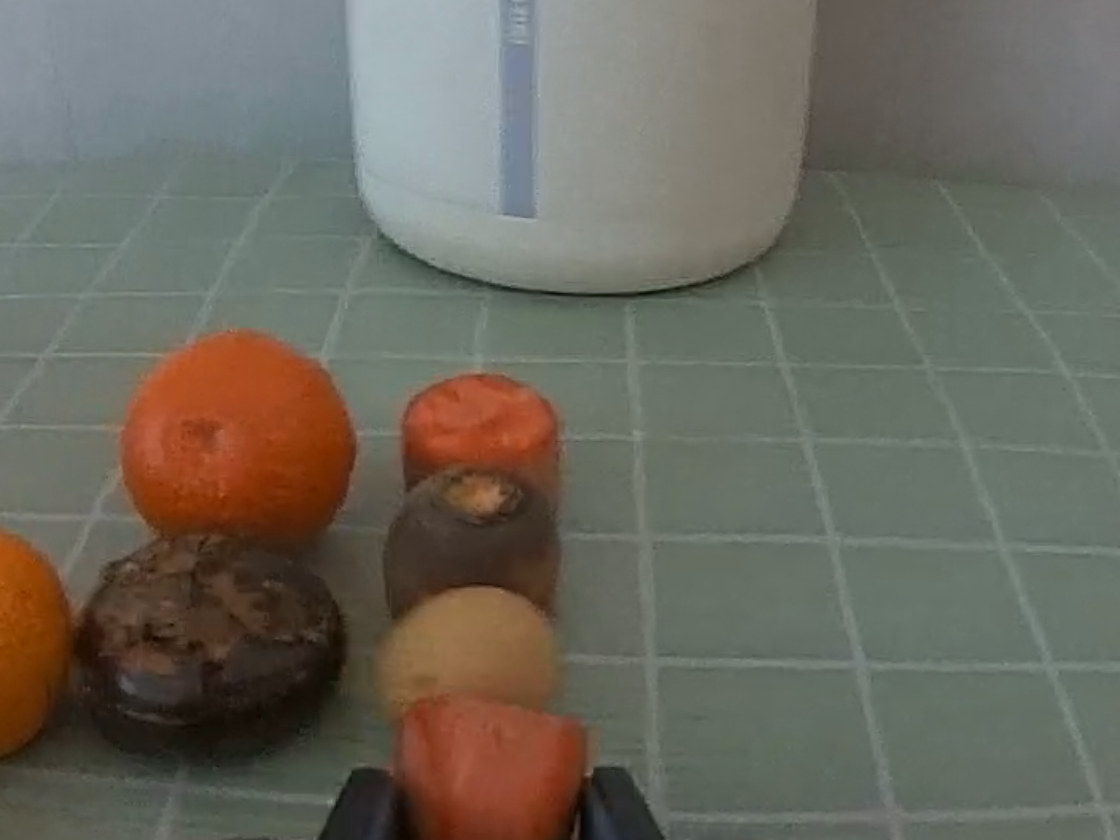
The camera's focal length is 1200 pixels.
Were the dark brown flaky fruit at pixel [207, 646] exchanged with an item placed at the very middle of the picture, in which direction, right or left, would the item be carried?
left
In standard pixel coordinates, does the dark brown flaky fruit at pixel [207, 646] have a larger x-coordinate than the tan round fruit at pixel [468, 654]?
no
